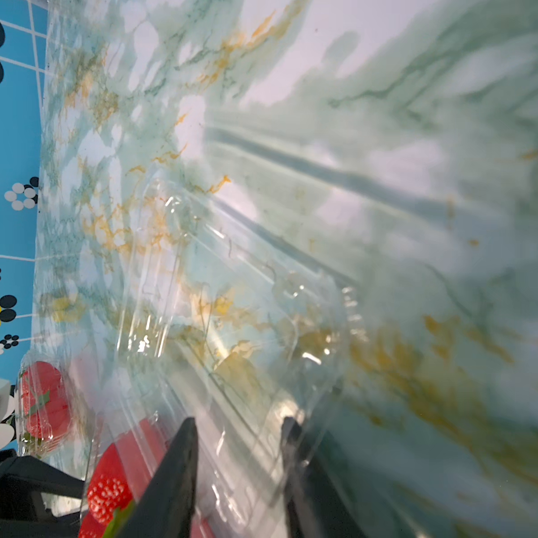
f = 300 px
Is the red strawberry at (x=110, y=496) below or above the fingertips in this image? below
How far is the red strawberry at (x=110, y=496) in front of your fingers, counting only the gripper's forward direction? 0.016 m
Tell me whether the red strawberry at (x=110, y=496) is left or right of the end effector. left
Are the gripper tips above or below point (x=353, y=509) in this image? above
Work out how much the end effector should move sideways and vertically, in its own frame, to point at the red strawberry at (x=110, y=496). left 0.055 m and down 0.063 m
